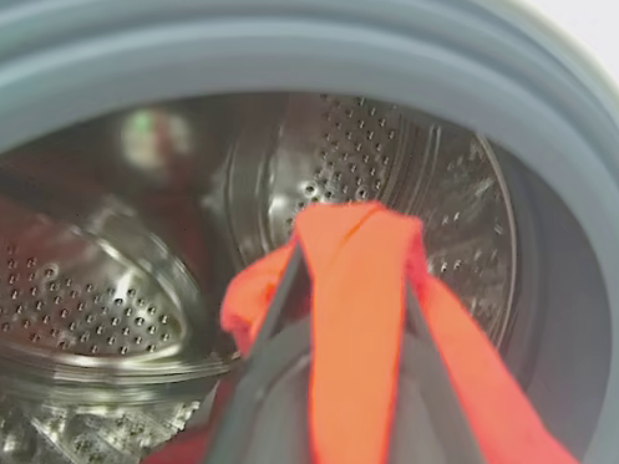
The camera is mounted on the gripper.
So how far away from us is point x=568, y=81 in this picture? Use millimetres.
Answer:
Approx. 171 mm.
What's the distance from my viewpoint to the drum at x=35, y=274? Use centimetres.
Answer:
Approx. 57.7 cm.
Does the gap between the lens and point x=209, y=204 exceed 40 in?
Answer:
No.
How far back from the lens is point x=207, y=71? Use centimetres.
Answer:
Approx. 14.3 cm.
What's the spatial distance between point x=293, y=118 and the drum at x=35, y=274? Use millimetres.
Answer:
Approx. 273 mm.
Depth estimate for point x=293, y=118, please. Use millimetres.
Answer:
Approx. 578 mm.
